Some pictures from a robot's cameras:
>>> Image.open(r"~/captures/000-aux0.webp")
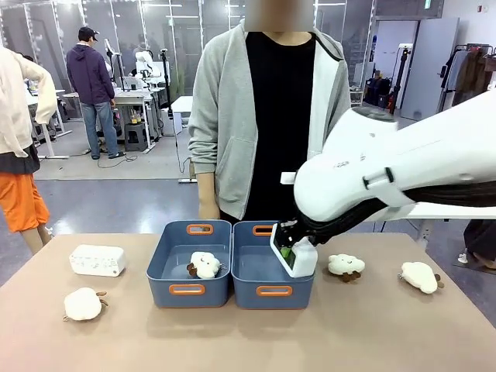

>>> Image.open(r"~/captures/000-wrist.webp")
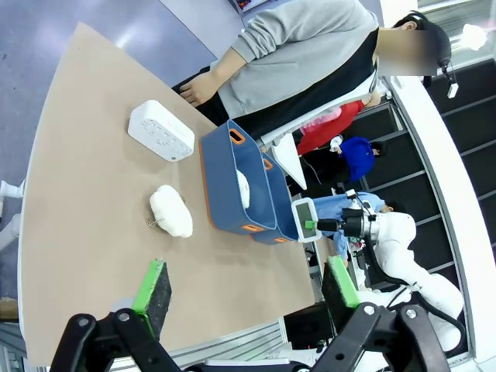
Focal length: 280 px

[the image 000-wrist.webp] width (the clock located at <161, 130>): 7.9 cm
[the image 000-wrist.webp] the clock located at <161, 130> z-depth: 48.1 cm
